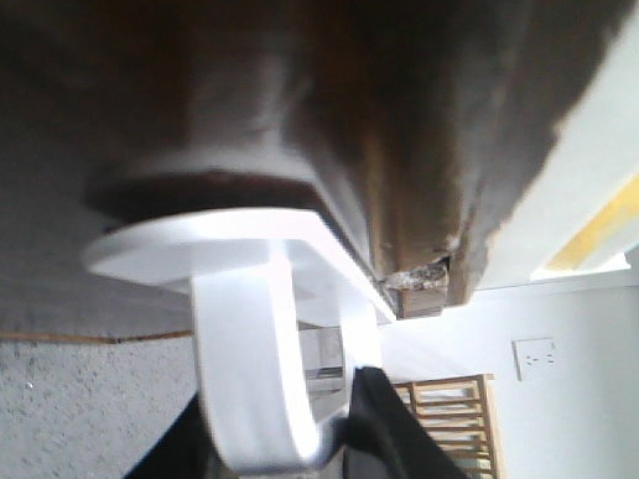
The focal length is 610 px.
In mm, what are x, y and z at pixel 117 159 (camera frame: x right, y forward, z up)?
(-21, 62, 8)

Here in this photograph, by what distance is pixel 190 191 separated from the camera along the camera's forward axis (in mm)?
74

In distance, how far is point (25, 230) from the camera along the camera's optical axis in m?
0.081

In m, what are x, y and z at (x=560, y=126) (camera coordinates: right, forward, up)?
(0.030, 0.077, 0.014)

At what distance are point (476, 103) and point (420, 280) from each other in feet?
0.377

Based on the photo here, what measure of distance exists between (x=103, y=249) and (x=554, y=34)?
53 millimetres

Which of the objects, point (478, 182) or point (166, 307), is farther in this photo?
point (166, 307)

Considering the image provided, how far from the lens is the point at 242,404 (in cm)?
8.1

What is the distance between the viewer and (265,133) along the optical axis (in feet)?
0.203

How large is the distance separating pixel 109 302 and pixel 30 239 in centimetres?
9.0

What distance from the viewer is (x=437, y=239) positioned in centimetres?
12.5

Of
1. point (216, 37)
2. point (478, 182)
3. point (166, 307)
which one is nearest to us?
point (216, 37)

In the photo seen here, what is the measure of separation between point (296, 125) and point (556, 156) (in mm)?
68

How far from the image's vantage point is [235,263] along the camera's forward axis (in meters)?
0.082

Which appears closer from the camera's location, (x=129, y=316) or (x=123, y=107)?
(x=123, y=107)

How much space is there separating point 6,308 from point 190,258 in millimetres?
95

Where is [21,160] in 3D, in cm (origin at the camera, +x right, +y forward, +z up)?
(-2.9, 5.9, 0.8)

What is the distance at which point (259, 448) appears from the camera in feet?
0.259

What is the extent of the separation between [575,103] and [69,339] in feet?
1.020

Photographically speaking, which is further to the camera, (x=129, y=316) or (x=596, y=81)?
(x=129, y=316)

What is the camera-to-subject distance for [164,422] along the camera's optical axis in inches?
17.28

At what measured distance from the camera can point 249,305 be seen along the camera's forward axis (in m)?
0.084

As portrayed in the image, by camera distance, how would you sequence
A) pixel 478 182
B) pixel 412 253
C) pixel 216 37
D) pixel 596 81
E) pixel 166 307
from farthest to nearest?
pixel 166 307
pixel 412 253
pixel 478 182
pixel 596 81
pixel 216 37
